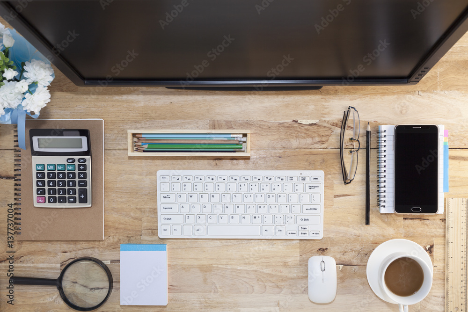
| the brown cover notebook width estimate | 15.3 cm. |
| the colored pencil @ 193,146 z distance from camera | 56.7 cm. |
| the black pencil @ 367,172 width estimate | 0.8 cm. |
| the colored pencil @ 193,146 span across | 0.8 cm. |
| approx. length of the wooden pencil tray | 20.4 cm. |
